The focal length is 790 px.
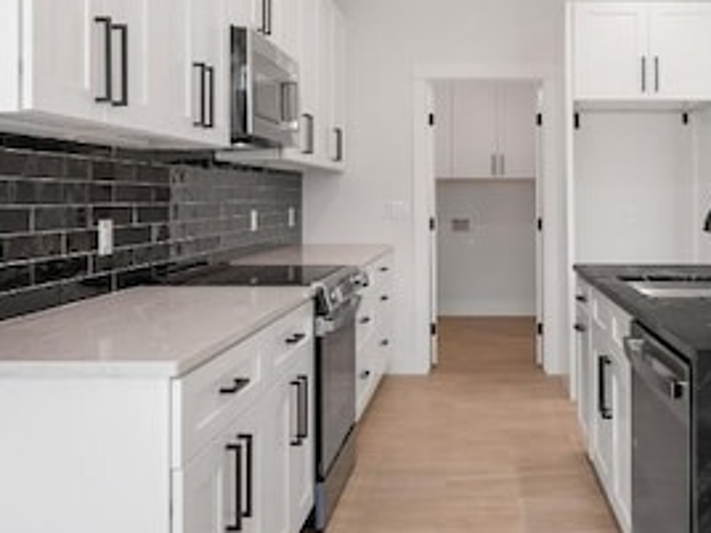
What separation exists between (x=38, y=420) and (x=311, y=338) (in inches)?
47.7

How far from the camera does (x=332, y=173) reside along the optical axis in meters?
5.46

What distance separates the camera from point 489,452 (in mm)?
3829

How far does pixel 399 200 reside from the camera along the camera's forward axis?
540 centimetres

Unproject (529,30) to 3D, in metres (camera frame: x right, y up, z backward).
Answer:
(1.19, 1.61, -5.15)

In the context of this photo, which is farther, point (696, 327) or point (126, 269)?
point (126, 269)

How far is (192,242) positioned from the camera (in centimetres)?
361

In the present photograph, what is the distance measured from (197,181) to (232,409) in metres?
1.87

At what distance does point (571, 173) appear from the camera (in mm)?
4667

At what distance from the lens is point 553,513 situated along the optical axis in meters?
3.08

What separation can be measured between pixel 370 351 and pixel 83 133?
7.44ft

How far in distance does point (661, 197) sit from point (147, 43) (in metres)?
3.92

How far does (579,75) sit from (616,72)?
0.22m

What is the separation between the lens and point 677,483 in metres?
1.71

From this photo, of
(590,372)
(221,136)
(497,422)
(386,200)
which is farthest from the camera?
(386,200)

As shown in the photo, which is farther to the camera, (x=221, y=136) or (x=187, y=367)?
(x=221, y=136)

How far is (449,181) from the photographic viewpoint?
7.70 metres

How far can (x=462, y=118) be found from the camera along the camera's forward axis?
7.14 m

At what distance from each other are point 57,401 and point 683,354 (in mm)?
1288

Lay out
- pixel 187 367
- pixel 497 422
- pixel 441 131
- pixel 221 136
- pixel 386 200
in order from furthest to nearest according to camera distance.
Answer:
pixel 441 131
pixel 386 200
pixel 497 422
pixel 221 136
pixel 187 367

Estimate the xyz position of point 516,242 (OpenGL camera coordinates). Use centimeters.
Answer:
(165, 25, -782)

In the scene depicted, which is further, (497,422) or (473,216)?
(473,216)

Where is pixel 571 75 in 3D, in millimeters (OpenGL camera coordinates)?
(1299, 1139, -4497)
